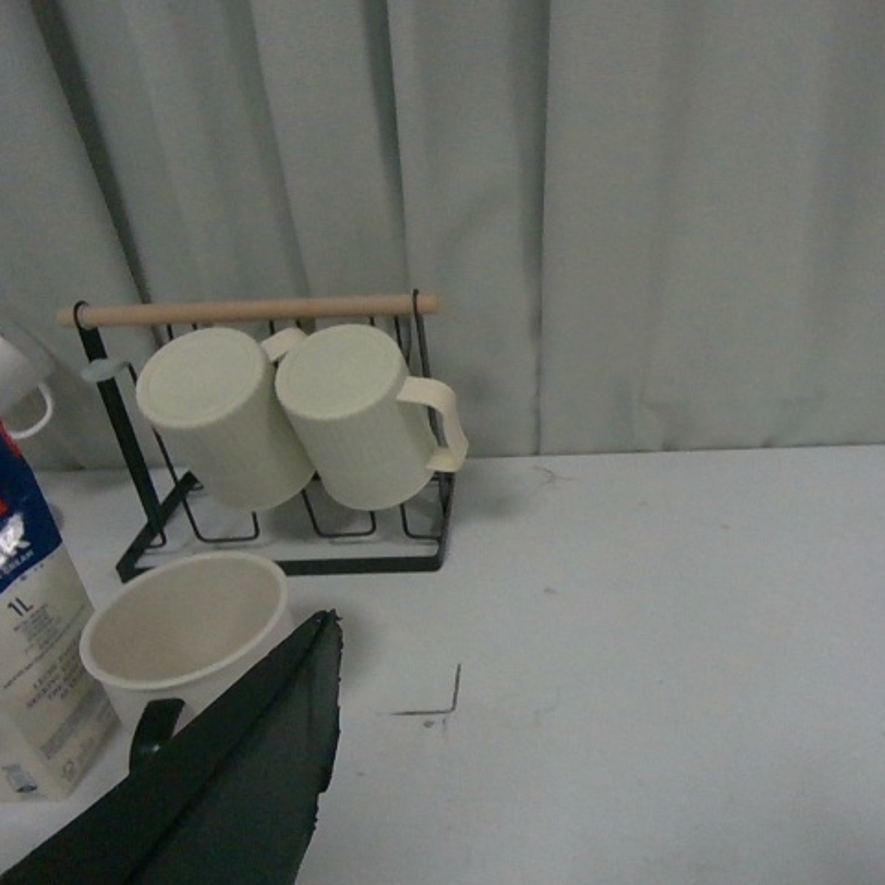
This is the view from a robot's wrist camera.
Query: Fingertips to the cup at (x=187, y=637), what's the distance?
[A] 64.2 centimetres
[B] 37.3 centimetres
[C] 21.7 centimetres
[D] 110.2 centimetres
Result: [B] 37.3 centimetres
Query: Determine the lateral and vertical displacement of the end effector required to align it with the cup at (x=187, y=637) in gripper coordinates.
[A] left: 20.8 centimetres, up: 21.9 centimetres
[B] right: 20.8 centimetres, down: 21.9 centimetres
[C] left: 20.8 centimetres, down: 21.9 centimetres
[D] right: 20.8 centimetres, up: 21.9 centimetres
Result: [C] left: 20.8 centimetres, down: 21.9 centimetres
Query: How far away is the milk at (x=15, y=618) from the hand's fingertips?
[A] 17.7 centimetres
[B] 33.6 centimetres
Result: [B] 33.6 centimetres
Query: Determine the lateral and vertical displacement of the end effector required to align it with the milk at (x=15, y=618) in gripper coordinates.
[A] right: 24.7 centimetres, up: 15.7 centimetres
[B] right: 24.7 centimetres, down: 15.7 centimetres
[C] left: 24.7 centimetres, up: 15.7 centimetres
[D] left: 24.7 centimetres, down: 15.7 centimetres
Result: [D] left: 24.7 centimetres, down: 15.7 centimetres
